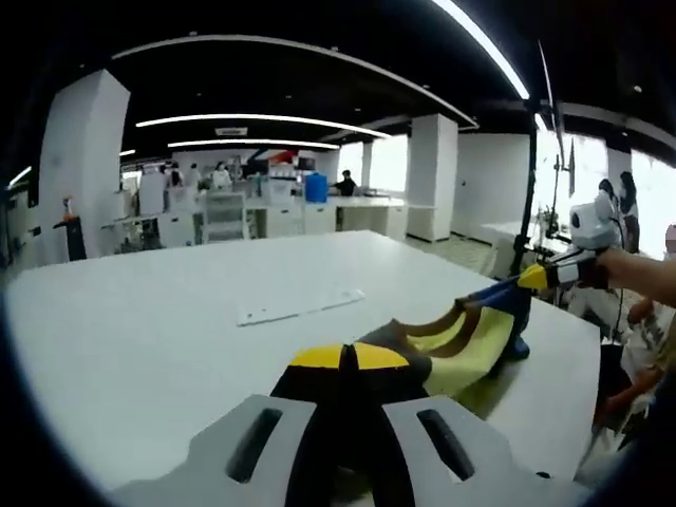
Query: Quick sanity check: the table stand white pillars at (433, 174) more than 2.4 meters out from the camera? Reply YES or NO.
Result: YES
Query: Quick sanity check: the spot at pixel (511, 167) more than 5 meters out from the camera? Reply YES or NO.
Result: NO
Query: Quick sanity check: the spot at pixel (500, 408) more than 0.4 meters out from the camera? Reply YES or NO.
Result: NO
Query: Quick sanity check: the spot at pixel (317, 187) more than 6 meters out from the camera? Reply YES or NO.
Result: NO
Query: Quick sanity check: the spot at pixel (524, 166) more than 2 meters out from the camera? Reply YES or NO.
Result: YES
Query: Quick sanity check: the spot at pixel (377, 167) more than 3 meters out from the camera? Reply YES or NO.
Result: YES
